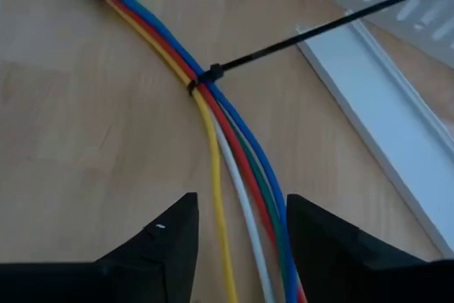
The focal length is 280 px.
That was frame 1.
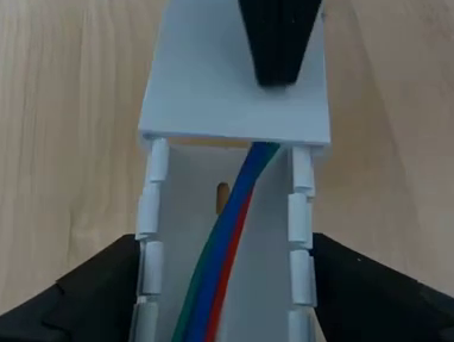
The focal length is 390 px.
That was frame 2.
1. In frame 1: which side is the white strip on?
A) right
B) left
A
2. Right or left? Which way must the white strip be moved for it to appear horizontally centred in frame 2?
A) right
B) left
A
